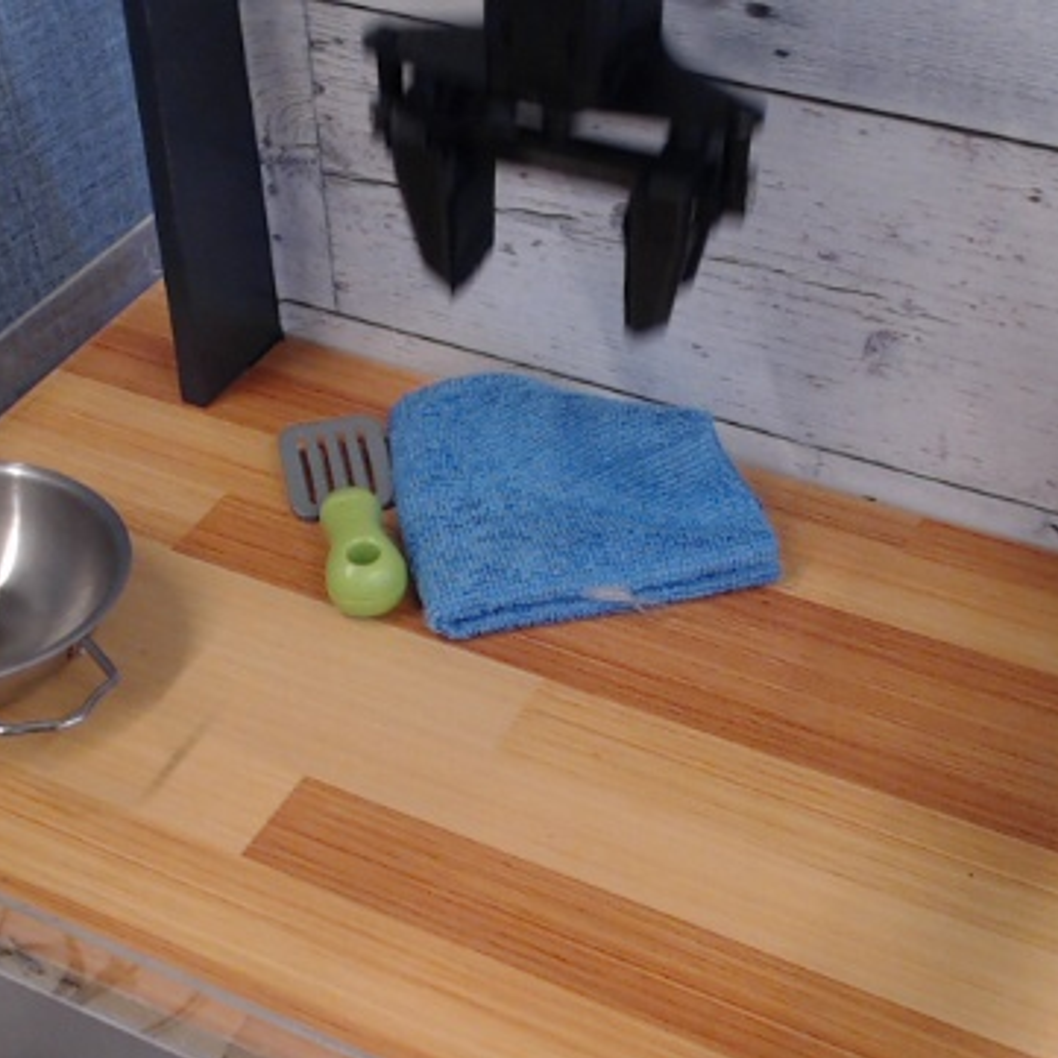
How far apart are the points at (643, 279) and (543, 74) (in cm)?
5.7
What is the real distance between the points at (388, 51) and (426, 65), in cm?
1.2
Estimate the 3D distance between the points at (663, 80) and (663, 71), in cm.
0.4
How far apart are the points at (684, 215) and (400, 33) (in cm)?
8.5
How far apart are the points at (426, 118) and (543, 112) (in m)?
0.04
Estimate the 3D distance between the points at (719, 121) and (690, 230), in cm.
3.0
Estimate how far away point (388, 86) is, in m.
0.45
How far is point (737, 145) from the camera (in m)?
0.42
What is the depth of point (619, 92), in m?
0.42
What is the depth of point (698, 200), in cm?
43.4
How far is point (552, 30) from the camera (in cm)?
40.6
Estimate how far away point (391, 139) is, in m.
0.46
